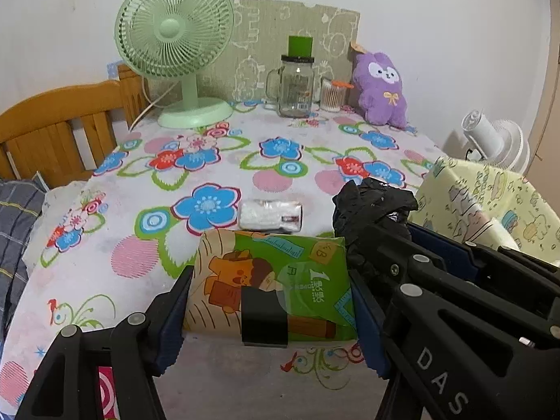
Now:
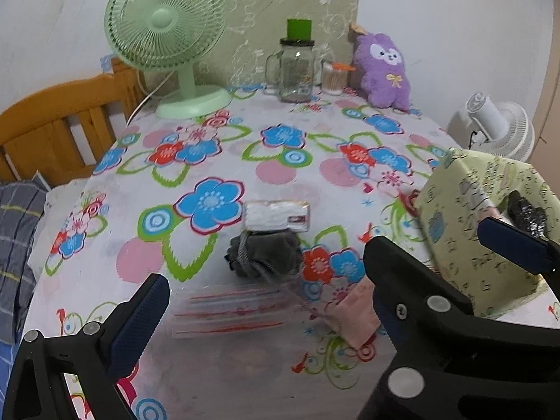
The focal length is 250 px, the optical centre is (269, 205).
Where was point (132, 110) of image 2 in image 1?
[135, 117]
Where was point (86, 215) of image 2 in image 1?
[84, 212]
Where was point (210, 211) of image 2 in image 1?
[206, 214]
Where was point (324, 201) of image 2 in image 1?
[318, 209]
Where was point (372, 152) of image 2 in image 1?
[366, 166]
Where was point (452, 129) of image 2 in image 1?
[448, 147]
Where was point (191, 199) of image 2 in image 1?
[188, 202]
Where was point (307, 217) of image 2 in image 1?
[299, 217]
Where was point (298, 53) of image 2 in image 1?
[298, 69]
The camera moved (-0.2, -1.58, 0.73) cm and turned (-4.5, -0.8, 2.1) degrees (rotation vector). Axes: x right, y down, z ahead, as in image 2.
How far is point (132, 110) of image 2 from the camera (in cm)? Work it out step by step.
In image 1: (135, 117)
Lens distortion: too large to triangulate
Depth ≈ 55.2 cm
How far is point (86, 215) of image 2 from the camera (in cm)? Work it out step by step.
In image 1: (84, 212)
Lens distortion: too large to triangulate
Depth ≈ 26.6 cm
